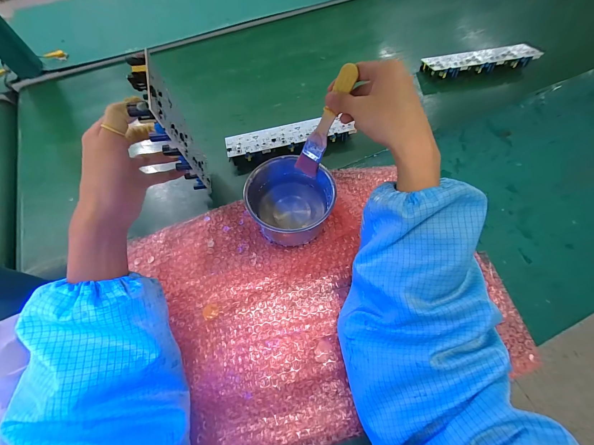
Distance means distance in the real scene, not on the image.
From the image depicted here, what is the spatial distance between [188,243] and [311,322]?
20.7cm

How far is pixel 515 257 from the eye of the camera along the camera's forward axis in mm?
402

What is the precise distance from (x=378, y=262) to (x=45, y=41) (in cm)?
91.9

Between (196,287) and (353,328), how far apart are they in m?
0.211

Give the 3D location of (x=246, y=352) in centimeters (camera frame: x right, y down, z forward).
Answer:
(-6.3, 16.1, 33.5)

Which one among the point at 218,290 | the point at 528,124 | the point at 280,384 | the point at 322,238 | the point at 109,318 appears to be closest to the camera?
the point at 109,318

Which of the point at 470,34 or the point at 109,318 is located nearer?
the point at 109,318

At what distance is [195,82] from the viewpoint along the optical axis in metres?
0.566

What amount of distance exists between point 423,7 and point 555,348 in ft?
4.412

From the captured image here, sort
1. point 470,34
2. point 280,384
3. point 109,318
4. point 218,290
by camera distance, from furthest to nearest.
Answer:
point 470,34 → point 218,290 → point 280,384 → point 109,318

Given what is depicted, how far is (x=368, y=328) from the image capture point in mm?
298

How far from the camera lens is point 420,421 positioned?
0.241 metres

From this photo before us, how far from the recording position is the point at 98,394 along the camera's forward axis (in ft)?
0.744

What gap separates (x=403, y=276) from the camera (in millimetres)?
255

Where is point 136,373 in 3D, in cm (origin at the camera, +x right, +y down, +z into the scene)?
(-14.6, 13.8, 24.5)

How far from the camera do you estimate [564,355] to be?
1.087 meters

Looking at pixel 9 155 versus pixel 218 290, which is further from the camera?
pixel 9 155

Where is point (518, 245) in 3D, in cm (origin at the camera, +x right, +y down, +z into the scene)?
(33.2, 3.5, 40.4)

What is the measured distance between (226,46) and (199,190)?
0.417 metres

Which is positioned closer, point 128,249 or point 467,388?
point 467,388

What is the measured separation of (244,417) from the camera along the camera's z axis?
0.309 m

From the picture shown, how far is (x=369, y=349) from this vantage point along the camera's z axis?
275mm

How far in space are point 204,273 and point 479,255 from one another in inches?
14.90
